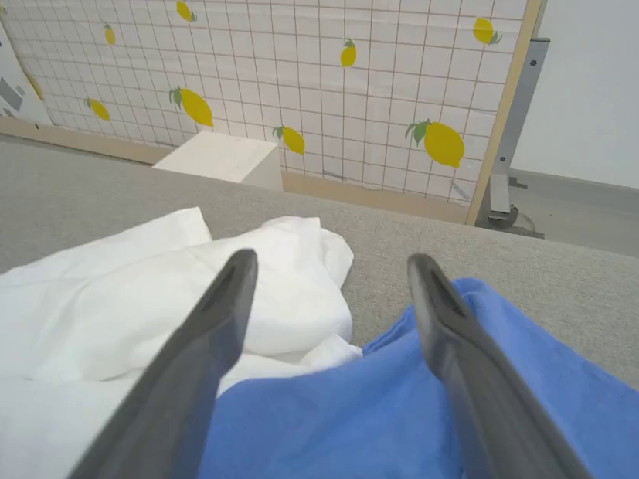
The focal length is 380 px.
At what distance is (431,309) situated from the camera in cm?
8.8

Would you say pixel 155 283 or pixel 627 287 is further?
pixel 627 287

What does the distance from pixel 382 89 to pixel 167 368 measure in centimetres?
73.6

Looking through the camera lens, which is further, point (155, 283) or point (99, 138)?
point (99, 138)

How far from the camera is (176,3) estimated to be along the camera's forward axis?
2.471 feet

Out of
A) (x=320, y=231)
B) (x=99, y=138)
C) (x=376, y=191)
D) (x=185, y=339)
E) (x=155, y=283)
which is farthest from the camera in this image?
(x=99, y=138)

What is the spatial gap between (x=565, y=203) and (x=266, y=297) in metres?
0.950

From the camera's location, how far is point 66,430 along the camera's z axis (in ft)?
0.543

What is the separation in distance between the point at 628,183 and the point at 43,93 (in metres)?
1.546

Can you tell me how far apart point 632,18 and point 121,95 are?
1128 millimetres

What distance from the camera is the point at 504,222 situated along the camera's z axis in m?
0.818

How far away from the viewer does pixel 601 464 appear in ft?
0.571

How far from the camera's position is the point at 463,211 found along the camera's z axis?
82.1 centimetres

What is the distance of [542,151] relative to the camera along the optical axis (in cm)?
86.6

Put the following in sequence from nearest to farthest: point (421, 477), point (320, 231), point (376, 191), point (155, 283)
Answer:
point (421, 477) < point (155, 283) < point (320, 231) < point (376, 191)

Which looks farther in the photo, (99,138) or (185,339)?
(99,138)

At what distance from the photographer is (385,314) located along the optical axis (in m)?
0.242

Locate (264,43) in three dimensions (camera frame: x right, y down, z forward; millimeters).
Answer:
(-109, -392, 745)

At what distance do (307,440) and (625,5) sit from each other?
898mm

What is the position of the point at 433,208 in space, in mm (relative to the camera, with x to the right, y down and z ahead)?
(251, -67, 842)

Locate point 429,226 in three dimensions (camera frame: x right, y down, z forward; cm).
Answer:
(9.3, -1.1, 32.5)

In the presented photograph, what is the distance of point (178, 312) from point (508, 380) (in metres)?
0.168

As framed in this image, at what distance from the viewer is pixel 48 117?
1.130 metres
